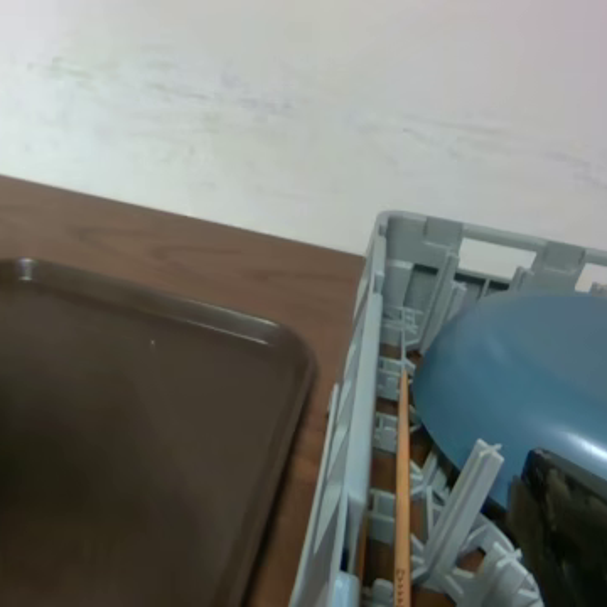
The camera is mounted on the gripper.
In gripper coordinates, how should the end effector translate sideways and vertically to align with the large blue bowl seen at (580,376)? 6.5 inches to the right, then 2.8 inches down.
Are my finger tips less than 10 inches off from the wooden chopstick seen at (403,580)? Yep
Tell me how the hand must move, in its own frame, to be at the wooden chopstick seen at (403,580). 2.9 inches to the right, then 5.6 inches down, then 3.8 inches forward.
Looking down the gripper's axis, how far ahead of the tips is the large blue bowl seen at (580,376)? 6.0 inches.
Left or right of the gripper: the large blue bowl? Right.
